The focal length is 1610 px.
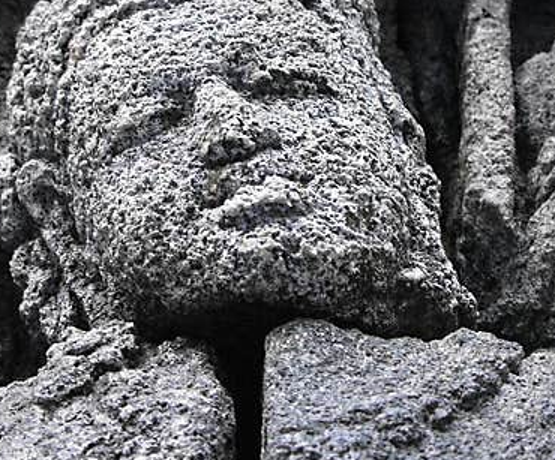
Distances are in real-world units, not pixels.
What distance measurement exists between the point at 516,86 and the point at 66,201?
2.71 ft

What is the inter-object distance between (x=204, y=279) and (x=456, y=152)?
88 cm

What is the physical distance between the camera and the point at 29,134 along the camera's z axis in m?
2.30

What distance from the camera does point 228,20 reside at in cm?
218

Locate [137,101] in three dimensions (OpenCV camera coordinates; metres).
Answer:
(-0.18, -0.17, 2.09)

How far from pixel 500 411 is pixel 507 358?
98 millimetres

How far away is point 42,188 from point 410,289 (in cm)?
56

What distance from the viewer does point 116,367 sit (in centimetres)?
192

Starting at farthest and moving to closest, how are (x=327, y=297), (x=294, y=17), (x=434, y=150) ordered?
(x=434, y=150) → (x=294, y=17) → (x=327, y=297)

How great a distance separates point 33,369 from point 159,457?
527 mm

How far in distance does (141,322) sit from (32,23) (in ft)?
2.33

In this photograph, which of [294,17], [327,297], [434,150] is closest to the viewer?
[327,297]

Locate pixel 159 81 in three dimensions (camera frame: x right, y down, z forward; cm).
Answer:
(-15, -20, 210)

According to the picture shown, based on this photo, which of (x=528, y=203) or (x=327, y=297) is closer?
(x=327, y=297)

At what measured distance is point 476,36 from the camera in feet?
8.84

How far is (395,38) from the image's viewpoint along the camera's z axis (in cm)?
289

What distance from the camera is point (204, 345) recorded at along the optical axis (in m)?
1.94

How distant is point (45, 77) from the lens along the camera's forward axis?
2313 mm

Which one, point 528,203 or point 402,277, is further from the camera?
point 528,203

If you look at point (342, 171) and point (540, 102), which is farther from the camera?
point (540, 102)

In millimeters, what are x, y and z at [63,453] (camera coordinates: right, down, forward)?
(-236, 246, 1775)

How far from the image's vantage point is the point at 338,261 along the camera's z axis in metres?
1.88

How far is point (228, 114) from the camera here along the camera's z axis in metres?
2.01
